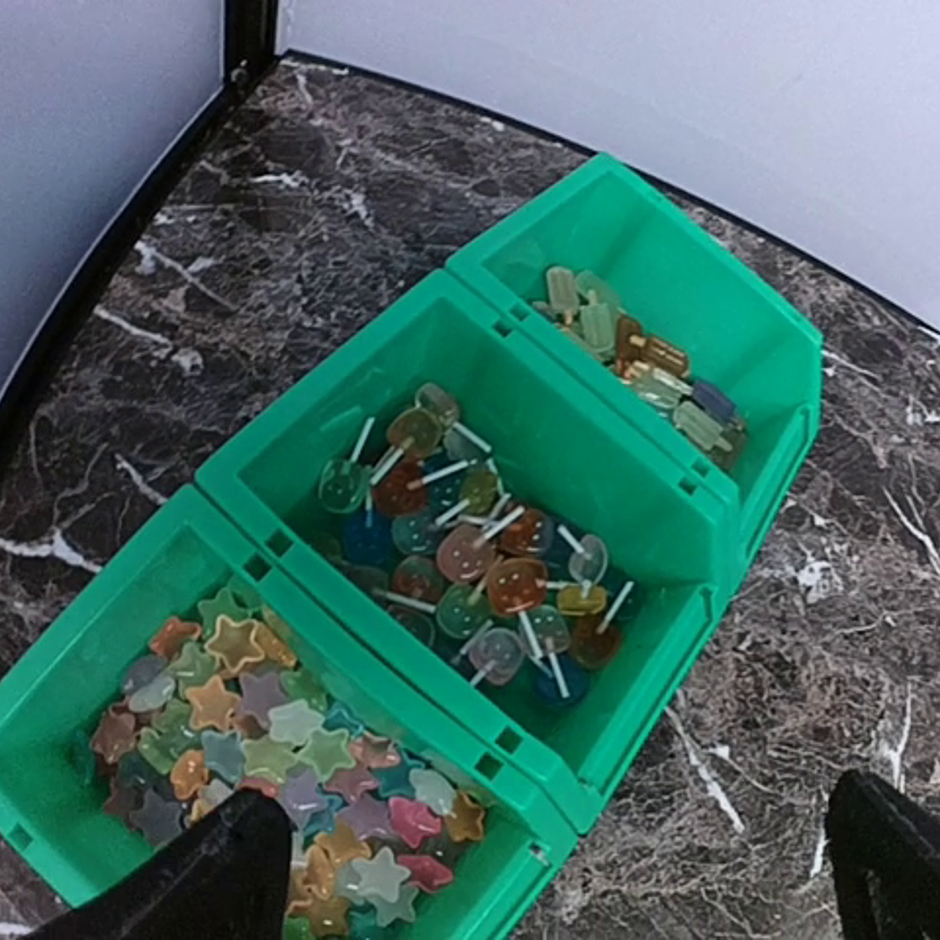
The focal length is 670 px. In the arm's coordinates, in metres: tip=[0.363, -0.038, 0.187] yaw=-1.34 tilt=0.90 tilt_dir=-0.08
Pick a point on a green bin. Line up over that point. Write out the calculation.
Green bin: pixel (6, 754)
Where the gripper would land: (406, 787)
Error right in the image ≈ -0.136 m
Error up in the image ≈ -0.006 m (measured in the arm's xy plane; from this camera angle, the point appears above the landing spot)
Image right, in the arm's axes = (cos(yaw), sin(yaw)) = (cos(-1.34), sin(-1.34)) = (0.229, -0.973)
Image up, in the arm's axes = (-sin(yaw), cos(yaw)) = (0.973, 0.229)
Move = error right · image right + error up · image up = -0.136 · (0.229, -0.973) + (-0.006) · (0.973, 0.229) = (-0.037, 0.131) m
New position = tip + move = (0.363, -0.038) + (-0.037, 0.131) = (0.326, 0.093) m
Length of the move = √((-0.037)² + 0.131²) = 0.136 m
Lined up before moving (within 0.02 m)? 0.136 ≥ 0.02, so no
